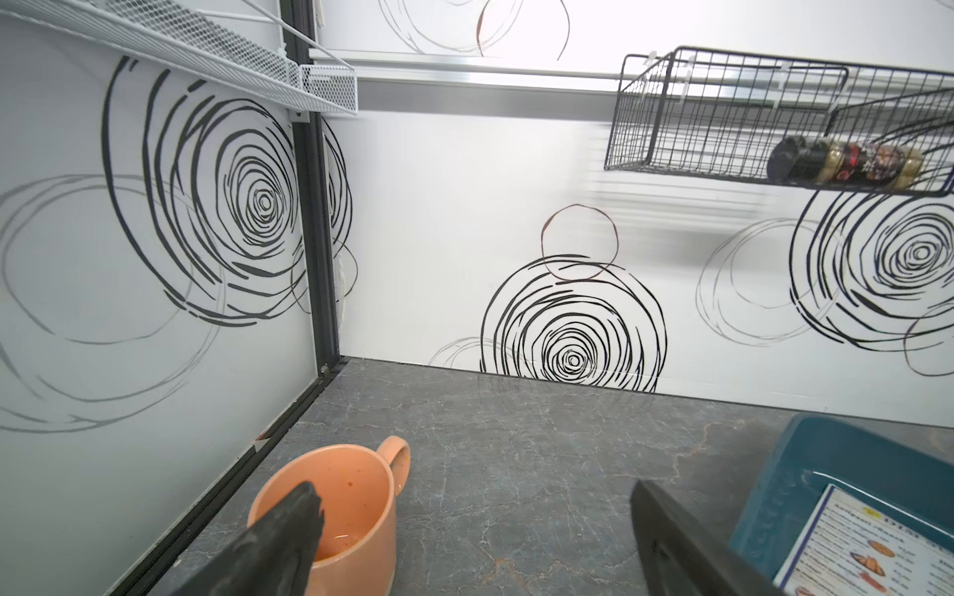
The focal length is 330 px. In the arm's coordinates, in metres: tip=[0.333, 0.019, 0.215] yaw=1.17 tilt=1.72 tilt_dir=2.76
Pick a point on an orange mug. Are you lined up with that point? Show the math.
Orange mug: at (360, 495)
Spot straight below the gripper: below the image
Gap right in the image: about -0.077 m
Gap up in the image: about 0.133 m
Image right, in the arm's axes = (cos(yaw), sin(yaw)) = (cos(1.17), sin(1.17)) = (0.390, 0.921)
Image up, in the arm's axes = (-sin(yaw), cos(yaw)) = (-0.921, 0.390)
Move = gap right * image right + gap up * image up = -0.077 * (0.390, 0.921) + 0.133 * (-0.921, 0.390) = (-0.153, -0.019) m
Goal = tip + move = (0.333, 0.019) + (-0.153, -0.019) = (0.180, 0.000) m
Distance to move = sqrt((-0.153)^2 + (-0.019)^2) = 0.154 m
Lined up (within 0.02 m)? 0.154 >= 0.02, so no
